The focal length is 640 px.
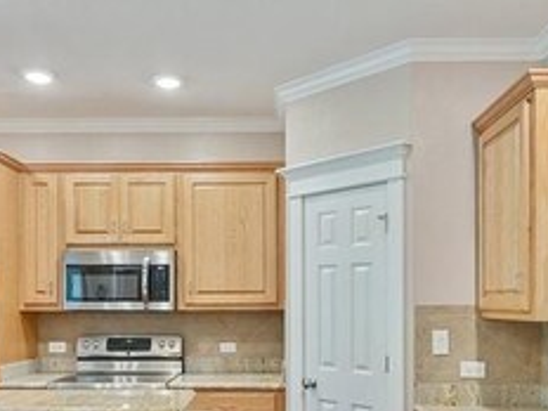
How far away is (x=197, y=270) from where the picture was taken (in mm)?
4378

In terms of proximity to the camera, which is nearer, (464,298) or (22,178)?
(464,298)

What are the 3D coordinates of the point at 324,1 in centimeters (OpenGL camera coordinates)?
(22, 87, -301)

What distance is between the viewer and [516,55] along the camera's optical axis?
3.42 meters

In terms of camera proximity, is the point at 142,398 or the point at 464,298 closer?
the point at 142,398

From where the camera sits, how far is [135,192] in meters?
4.48

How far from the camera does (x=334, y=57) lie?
3.64 metres

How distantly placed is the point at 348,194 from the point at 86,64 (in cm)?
165

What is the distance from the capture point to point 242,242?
4384 mm

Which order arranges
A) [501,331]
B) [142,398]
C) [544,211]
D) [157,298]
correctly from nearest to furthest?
1. [142,398]
2. [544,211]
3. [501,331]
4. [157,298]

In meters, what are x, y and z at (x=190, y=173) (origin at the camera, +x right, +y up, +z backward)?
(-0.58, 0.19, -4.48)

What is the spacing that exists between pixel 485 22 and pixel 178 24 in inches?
57.8

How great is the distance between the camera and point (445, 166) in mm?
3356

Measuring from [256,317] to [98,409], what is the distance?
273cm

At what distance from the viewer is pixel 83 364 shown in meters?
4.46

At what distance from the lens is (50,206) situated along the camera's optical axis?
449 centimetres

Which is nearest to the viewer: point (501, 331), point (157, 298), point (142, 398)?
point (142, 398)

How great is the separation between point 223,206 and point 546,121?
232 centimetres

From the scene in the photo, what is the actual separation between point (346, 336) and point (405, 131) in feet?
3.77

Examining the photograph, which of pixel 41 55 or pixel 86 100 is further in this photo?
pixel 86 100

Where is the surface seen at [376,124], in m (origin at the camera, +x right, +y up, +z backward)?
(0.56, 0.41, -3.57)

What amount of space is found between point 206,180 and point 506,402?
2432 mm

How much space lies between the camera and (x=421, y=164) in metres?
3.36
